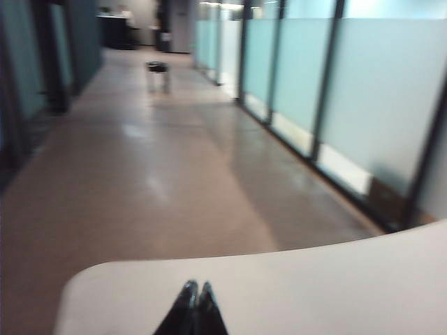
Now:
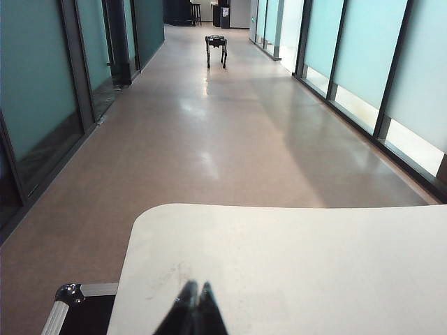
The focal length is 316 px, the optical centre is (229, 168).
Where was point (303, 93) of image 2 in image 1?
[245, 119]
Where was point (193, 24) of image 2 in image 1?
[133, 48]
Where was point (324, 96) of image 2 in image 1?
[263, 121]
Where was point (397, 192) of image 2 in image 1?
[331, 211]
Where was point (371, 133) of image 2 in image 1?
[306, 156]
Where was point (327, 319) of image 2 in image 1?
out of view
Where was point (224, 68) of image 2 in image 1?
[167, 93]
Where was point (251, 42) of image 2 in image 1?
[193, 68]
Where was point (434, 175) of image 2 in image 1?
[361, 193]
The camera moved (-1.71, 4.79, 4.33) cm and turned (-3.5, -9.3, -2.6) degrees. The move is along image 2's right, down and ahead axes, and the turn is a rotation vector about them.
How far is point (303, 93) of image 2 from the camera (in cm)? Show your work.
Match in image 1: (245, 119)
Lens distortion: small
Without the rotation = (245, 119) rotated by (3.5, 9.3, 2.6) degrees = (301, 100)
Disparity in y = 100 - 93 = 7 px, too small to triangulate
Depth by eye ~ 354.1 cm
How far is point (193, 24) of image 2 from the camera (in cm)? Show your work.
Match in image 1: (133, 48)
Lens distortion: small
Without the rotation = (133, 48) rotated by (3.5, 9.3, 2.6) degrees = (191, 27)
Disparity in y = 27 - 24 = 3 px, too small to triangulate
Depth by eye ~ 710.3 cm
